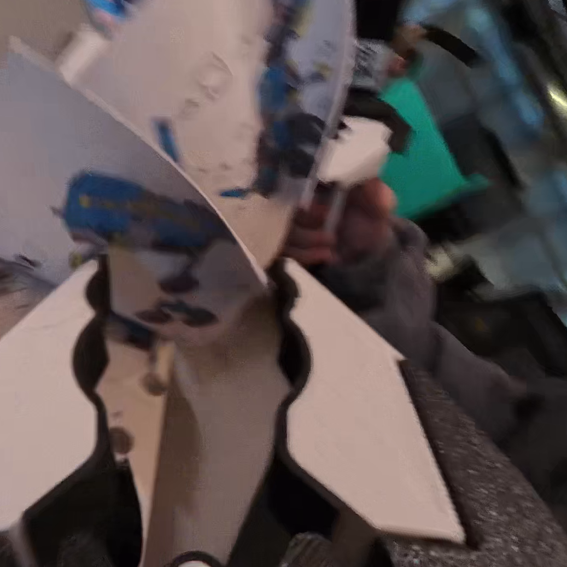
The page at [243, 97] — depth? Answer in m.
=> 0.167 metres
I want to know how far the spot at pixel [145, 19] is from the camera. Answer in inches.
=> 5.5 inches
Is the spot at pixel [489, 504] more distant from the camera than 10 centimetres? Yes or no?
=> no
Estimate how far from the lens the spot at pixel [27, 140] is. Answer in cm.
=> 12.1 centimetres
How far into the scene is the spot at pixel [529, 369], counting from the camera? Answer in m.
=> 1.343 metres
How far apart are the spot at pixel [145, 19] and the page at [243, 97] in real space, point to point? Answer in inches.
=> 1.7 inches
